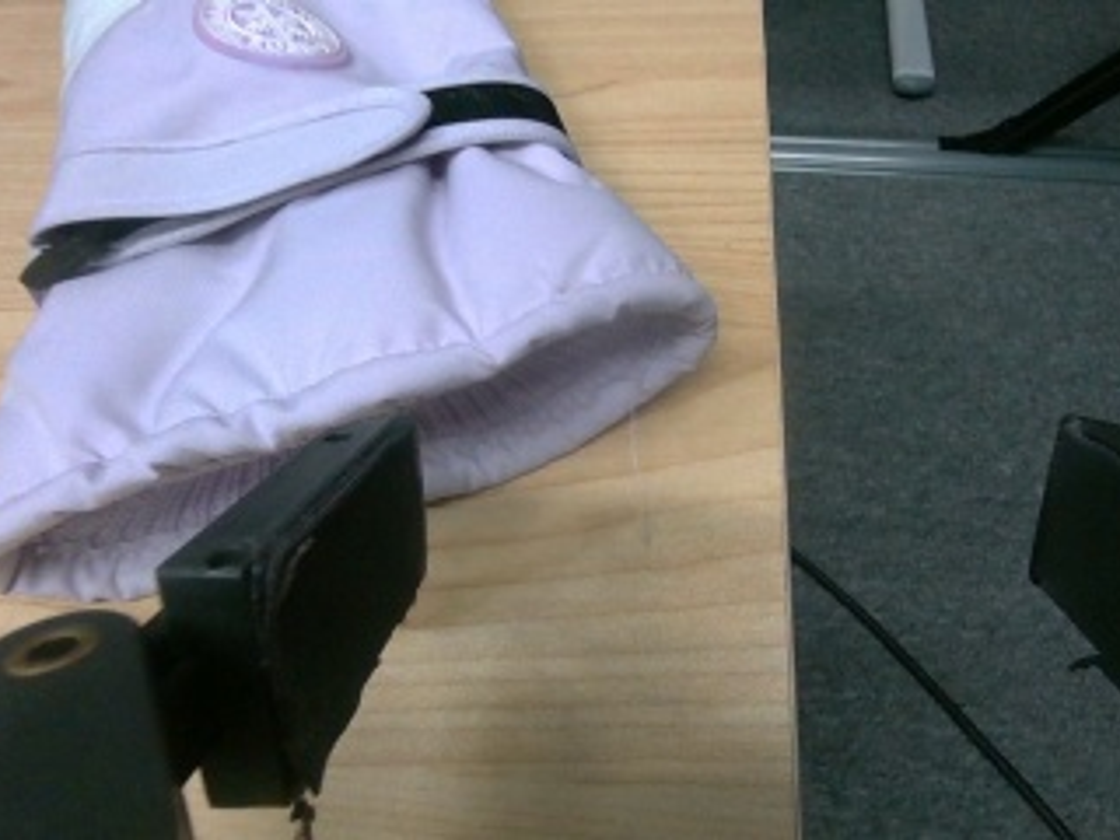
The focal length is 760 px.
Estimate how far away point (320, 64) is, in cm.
15.5
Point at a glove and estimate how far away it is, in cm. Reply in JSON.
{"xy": [341, 250], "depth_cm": 12.3}
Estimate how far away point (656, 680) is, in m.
0.110
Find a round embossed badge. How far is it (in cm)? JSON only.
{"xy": [274, 33], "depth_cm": 15.7}
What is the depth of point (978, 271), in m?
1.041
